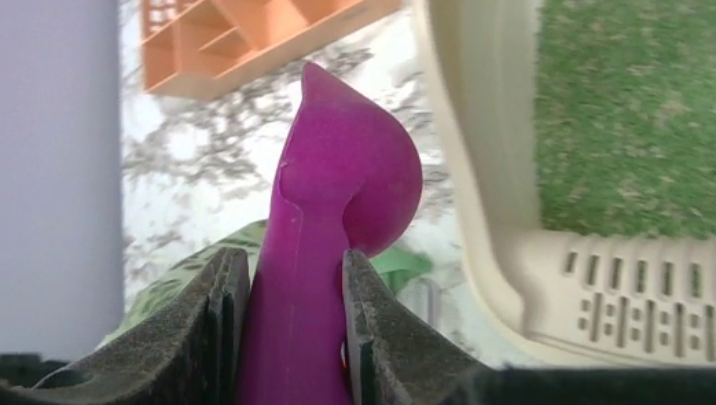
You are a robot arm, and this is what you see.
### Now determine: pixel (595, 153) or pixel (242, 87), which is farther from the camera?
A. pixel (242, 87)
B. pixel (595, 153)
A.

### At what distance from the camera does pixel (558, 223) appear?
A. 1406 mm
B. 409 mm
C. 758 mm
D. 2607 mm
B.

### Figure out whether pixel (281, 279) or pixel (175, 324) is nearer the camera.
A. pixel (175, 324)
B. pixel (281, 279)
A.

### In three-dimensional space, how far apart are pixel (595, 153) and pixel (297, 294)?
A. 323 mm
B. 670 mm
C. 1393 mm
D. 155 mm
A.

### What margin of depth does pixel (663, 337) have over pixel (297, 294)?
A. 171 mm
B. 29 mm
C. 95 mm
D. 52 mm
A.

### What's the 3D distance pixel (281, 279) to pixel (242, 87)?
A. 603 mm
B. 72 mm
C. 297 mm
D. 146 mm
A.

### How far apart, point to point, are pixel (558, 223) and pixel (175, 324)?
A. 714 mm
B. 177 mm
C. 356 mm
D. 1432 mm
C.

